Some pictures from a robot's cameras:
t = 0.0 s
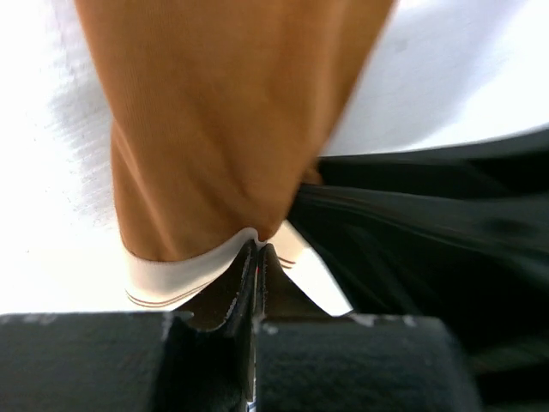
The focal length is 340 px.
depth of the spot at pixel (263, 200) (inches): 5.0
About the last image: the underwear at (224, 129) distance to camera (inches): 4.3
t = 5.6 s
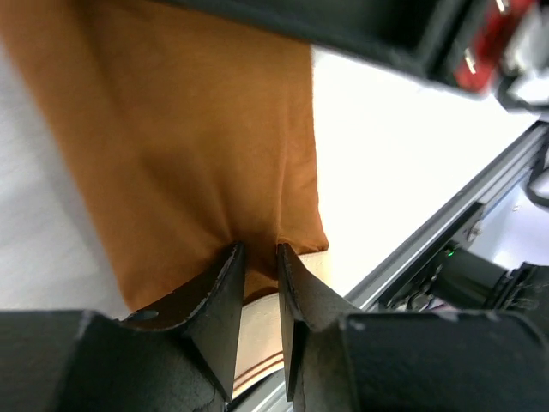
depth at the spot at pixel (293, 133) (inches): 5.4
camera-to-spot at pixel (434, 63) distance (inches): 2.6
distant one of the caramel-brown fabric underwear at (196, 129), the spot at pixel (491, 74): caramel-brown fabric underwear at (196, 129)
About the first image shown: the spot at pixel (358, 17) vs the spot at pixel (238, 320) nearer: spot at pixel (238, 320)
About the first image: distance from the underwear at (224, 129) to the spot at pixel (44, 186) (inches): 2.5
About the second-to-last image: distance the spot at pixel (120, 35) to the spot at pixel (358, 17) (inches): 3.0
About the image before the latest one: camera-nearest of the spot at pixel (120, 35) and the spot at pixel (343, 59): spot at pixel (120, 35)
